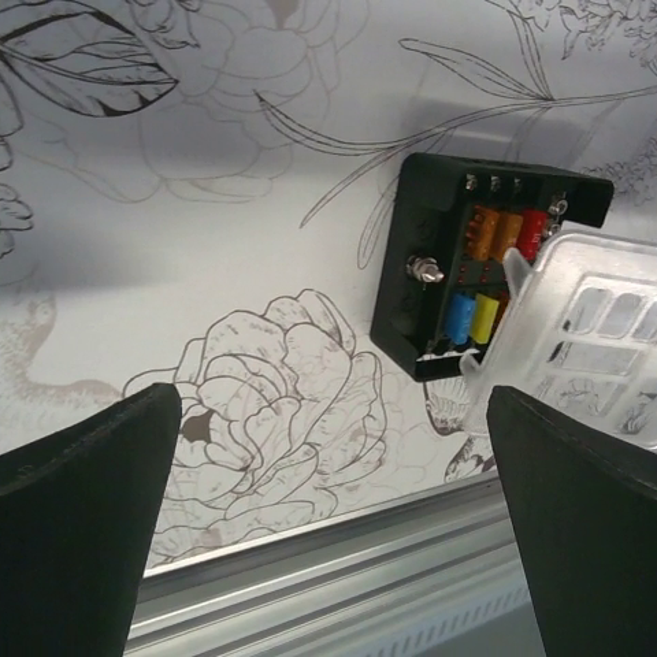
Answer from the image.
Operator: In a straight line, how far is the fuse box at (461, 211) from the fingertips? A rough figure will do.
Robot: approx. 0.09 m
Operator: In a straight line, how far is the blue fuse at (461, 311) from the fingertips? A rough figure will do.
Robot: approx. 0.09 m
